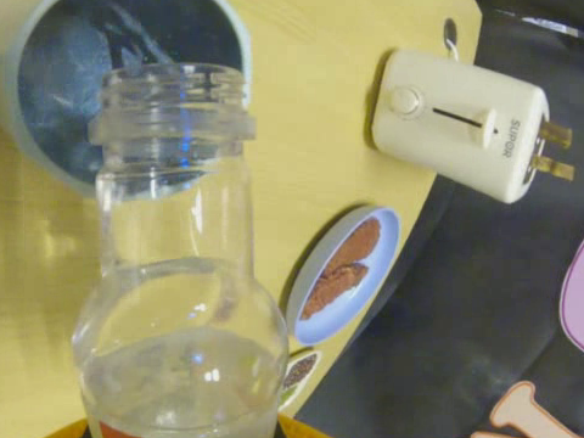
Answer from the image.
Question: At which pixel can you see the small blue dish, and how far away, in centimeters? Format: JSON
Answer: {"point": [344, 274], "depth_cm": 46.4}

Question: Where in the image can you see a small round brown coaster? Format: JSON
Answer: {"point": null}

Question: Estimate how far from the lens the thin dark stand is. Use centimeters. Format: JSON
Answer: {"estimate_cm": null}

Question: Is a white toaster in the frame? Format: JSON
Answer: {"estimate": true}

Question: Give me the direct distance from the spot at pixel column 326, row 398 to the spot at pixel column 77, row 207. Use centimeters. Format: JSON
Answer: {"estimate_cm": 80.3}

Question: Range to the spot at pixel column 237, row 313? Use centimeters. Format: JSON
Answer: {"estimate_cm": 9.5}

